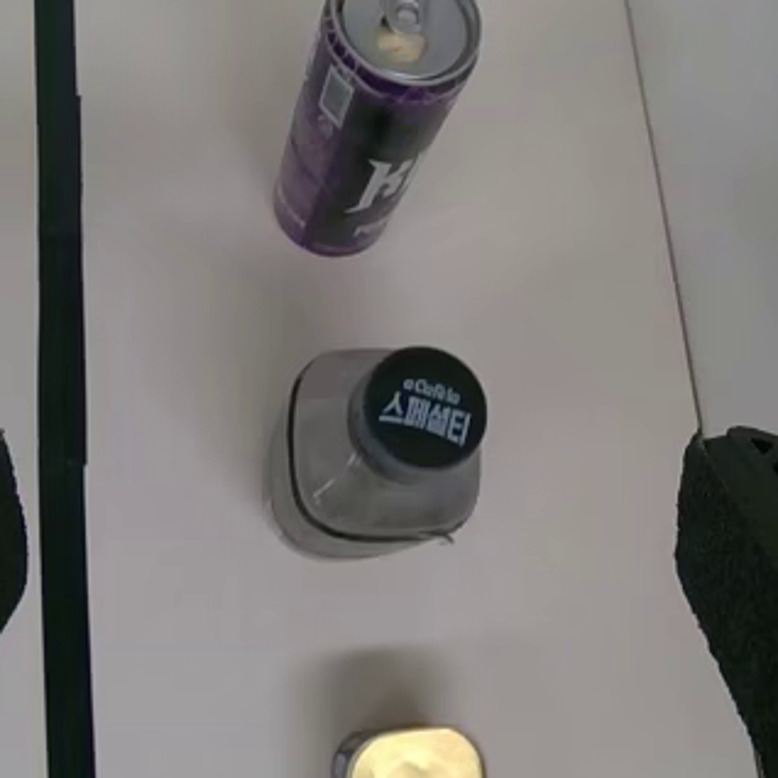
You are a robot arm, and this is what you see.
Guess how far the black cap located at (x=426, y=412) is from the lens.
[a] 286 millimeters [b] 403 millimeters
a
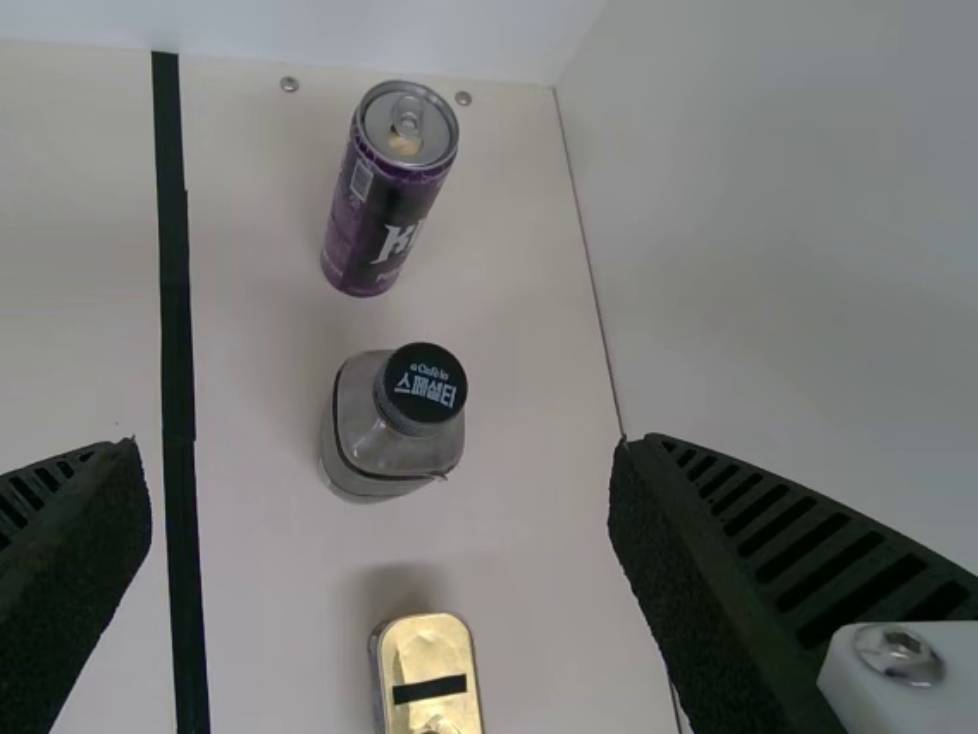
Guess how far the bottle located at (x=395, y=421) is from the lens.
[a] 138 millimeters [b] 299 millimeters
b
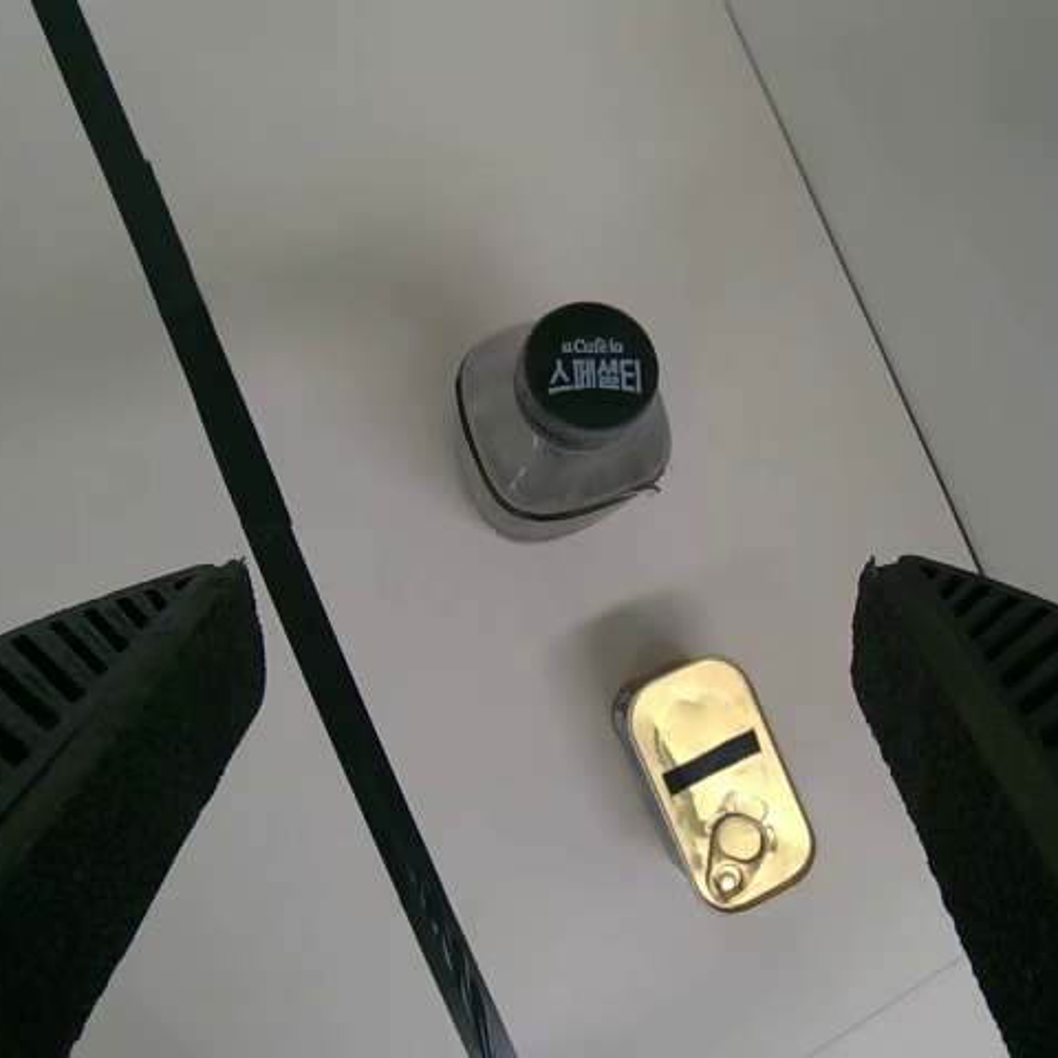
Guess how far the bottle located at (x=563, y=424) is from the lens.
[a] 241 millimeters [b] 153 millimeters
a
